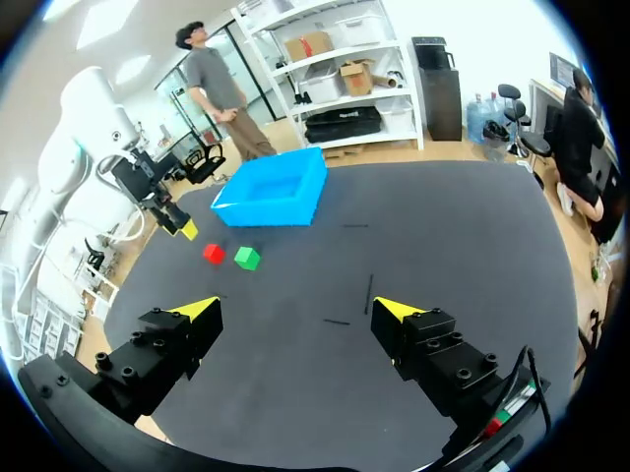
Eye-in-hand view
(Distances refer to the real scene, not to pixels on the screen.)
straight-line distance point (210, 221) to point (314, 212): 31 centimeters.
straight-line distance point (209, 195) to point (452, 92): 186 centimeters.
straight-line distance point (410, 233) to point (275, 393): 30 centimeters.
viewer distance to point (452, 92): 108 centimeters.
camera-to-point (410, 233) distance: 29 centimeters.
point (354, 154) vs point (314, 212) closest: Point (314, 212).
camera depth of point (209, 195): 66 centimeters.
